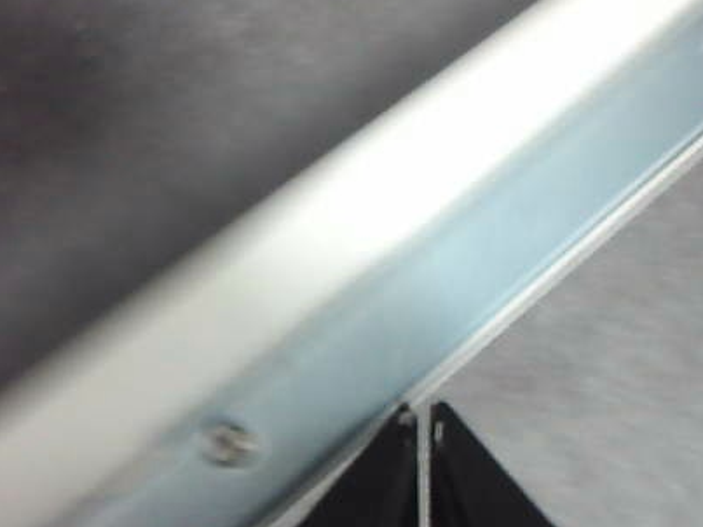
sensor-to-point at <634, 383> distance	8.0 inches
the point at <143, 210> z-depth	7.6 inches
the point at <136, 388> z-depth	6.0 inches
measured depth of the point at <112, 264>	7.5 inches
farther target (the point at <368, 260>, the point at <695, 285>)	the point at <695, 285>
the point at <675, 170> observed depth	6.9 inches
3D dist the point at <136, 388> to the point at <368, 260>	2.0 inches
